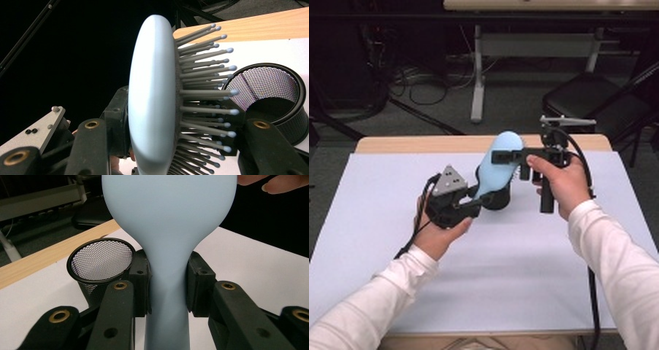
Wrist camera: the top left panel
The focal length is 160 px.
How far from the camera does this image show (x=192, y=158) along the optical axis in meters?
0.086

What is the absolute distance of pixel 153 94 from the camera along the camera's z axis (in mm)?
62

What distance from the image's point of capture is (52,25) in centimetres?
96.0

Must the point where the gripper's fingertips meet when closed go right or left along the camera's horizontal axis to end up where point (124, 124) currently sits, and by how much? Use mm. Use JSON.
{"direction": "left", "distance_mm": 23}

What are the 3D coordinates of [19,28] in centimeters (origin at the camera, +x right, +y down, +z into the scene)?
(-75.2, -32.7, 88.2)

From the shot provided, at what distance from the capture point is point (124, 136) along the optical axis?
0.076m

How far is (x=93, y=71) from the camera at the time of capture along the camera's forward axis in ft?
3.858

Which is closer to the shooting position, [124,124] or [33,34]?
[124,124]

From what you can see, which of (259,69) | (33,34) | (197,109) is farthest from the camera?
(33,34)

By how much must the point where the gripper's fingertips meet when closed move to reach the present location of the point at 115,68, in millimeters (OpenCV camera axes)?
(-318, -159, 1159)

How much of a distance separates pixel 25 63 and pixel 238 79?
1.137 metres

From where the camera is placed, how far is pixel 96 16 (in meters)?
1.097

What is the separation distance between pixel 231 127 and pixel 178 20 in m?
1.535

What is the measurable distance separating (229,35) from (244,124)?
42.4cm

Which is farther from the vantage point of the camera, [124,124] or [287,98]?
[287,98]

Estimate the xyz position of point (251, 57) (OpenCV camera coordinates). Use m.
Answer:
(0.205, -0.063, 0.331)

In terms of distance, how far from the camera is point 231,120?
0.075m

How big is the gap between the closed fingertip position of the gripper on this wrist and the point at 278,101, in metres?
0.237

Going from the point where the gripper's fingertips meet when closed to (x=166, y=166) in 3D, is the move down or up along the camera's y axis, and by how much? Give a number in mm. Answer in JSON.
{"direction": "down", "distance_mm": 28}

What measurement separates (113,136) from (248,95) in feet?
0.826

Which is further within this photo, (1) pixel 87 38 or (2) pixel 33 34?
(1) pixel 87 38

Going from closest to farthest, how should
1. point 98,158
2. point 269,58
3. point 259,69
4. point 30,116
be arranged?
point 98,158, point 259,69, point 269,58, point 30,116

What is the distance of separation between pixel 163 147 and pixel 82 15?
47.20 inches

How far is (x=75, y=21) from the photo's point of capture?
1029mm

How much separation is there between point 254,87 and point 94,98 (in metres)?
1.161

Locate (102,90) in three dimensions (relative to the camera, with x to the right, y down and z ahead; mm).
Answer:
(-407, 28, 1246)

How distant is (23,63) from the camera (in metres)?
0.925
